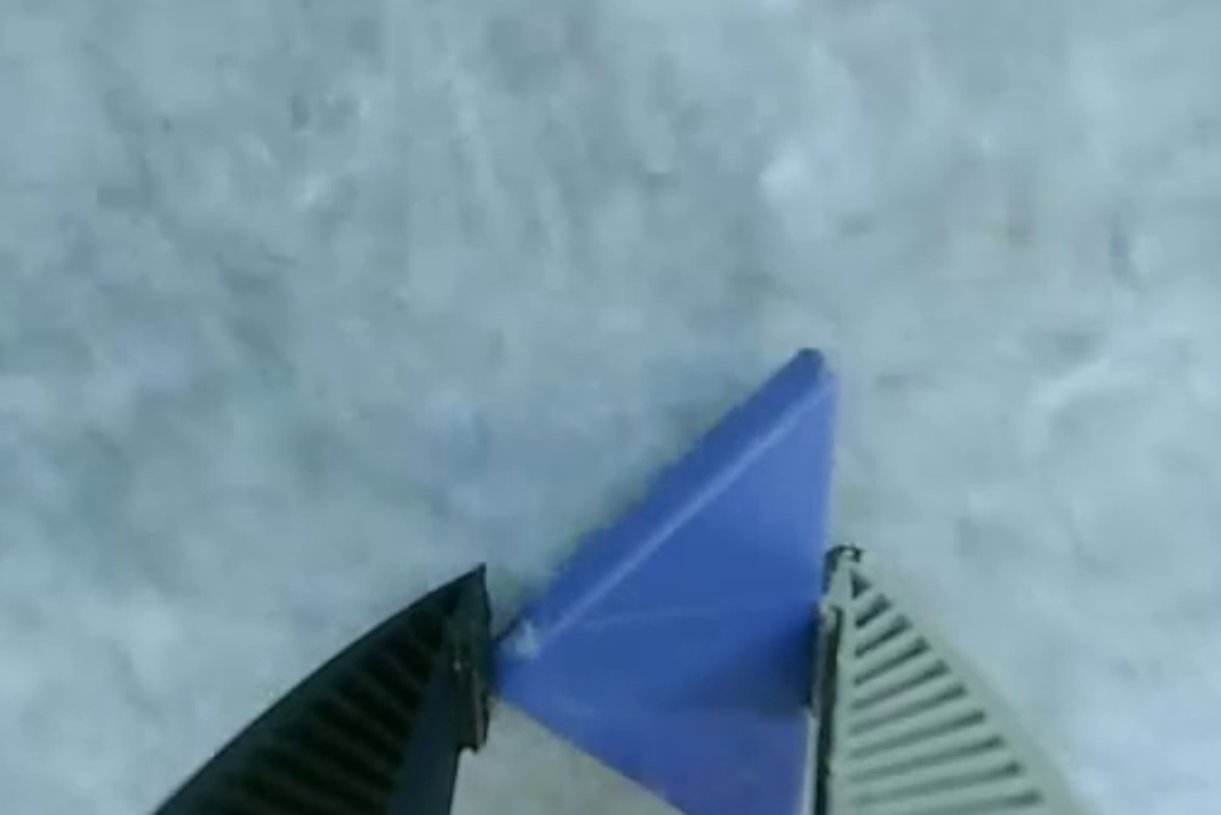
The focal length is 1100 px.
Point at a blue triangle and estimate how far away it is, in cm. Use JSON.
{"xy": [665, 653], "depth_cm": 11.4}
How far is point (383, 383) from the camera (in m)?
0.10
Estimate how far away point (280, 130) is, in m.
0.09
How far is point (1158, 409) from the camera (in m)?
0.11
